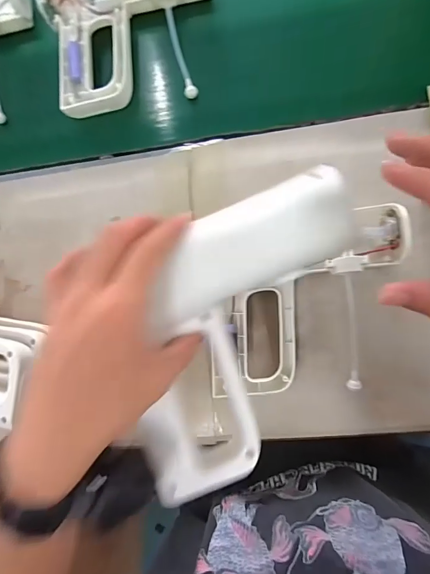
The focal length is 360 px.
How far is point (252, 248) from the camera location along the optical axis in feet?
0.828

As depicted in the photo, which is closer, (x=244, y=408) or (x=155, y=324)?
(x=155, y=324)

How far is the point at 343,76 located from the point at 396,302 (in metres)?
1.049

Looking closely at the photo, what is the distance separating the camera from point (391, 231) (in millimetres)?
359

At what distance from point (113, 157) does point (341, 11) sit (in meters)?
0.864

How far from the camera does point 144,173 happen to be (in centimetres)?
43.2

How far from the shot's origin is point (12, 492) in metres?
0.194

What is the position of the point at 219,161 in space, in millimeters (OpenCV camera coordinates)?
(5, -146, 423)

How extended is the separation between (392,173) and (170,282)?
14.2 centimetres

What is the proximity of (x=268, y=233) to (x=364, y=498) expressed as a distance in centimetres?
28.3

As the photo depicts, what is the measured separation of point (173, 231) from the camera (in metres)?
0.234

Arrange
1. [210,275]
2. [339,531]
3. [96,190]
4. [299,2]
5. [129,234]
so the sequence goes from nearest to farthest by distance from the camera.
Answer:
[129,234] < [210,275] < [339,531] < [96,190] < [299,2]

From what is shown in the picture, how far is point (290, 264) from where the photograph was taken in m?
0.252

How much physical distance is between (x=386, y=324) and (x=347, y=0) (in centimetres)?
93.4

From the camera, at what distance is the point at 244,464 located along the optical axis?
0.816 ft

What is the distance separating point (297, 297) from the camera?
0.399 m

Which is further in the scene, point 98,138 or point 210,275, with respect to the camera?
point 98,138

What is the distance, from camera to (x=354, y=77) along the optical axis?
3.313 feet

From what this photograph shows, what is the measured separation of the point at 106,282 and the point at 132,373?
55 mm

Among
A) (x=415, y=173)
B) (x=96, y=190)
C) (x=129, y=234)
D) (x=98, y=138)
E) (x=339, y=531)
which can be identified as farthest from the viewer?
(x=98, y=138)

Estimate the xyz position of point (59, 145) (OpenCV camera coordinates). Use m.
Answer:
(-0.221, -0.200, 0.514)

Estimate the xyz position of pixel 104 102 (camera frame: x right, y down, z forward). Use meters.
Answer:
(-0.139, -0.231, 0.457)

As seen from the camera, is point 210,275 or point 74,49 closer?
point 210,275
